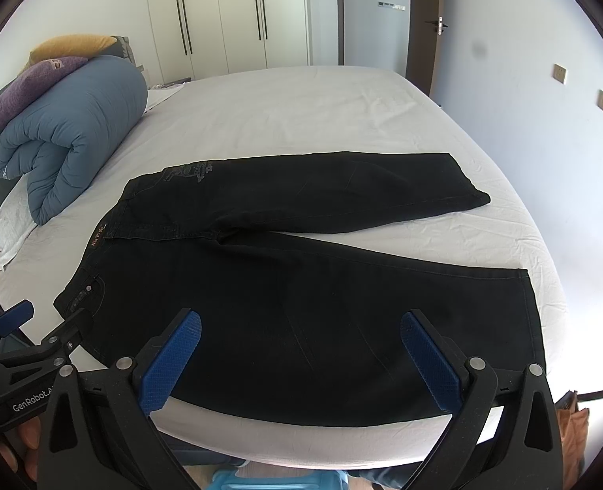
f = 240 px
pixel x=384, y=376 distance from lens: 25 centimeters
camera depth of pixel x=376, y=134: 61 centimeters
sensor-to-pixel x=276, y=417 distance: 23 centimeters
range to pixel x=228, y=443: 21 centimeters
camera-to-pixel x=285, y=439 distance: 22 centimeters
pixel x=307, y=396 z distance from camera: 24 centimeters
straight-line distance pixel x=376, y=134 to pixel x=237, y=131: 41 centimeters
pixel x=237, y=131 depth estimate: 68 centimeters
